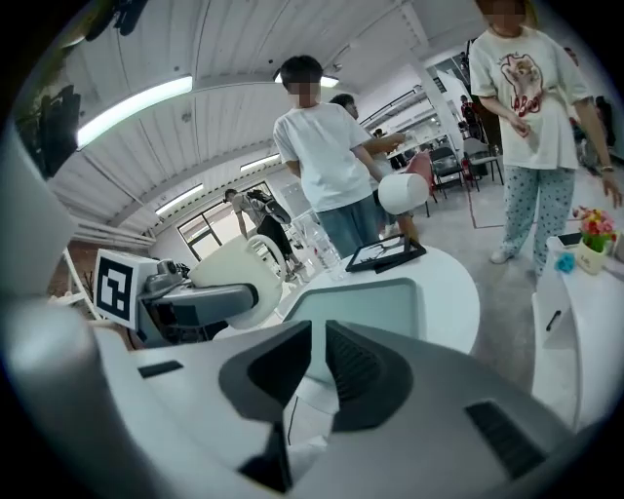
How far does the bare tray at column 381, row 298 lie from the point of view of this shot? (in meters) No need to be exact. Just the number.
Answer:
0.30
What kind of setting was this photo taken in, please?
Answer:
A large indoor room
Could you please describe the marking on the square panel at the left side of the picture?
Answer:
It has a black-and-white, blocky square marker pattern on it.
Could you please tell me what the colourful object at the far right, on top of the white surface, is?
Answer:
It is a small pot of colourful flowers.
